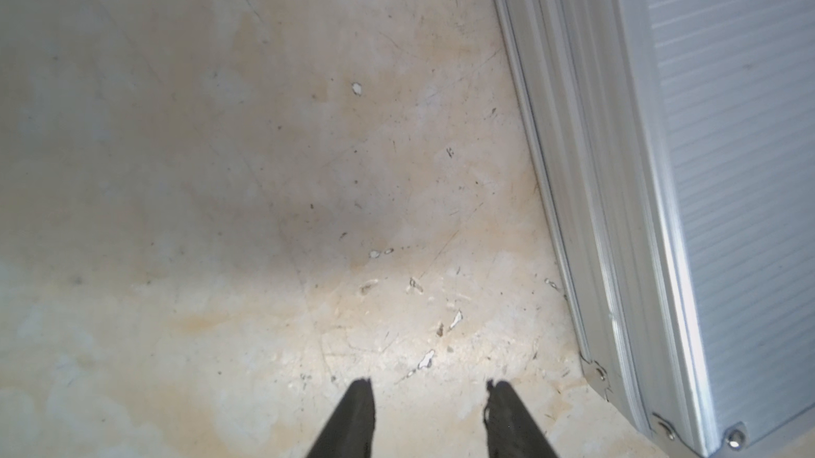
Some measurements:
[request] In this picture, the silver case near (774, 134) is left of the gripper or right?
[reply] right
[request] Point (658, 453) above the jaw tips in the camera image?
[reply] no
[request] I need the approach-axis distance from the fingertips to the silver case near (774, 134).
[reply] 0.039 meters
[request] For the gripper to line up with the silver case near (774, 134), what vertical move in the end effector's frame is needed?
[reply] up: 0.052 meters
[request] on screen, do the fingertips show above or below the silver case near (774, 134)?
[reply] below
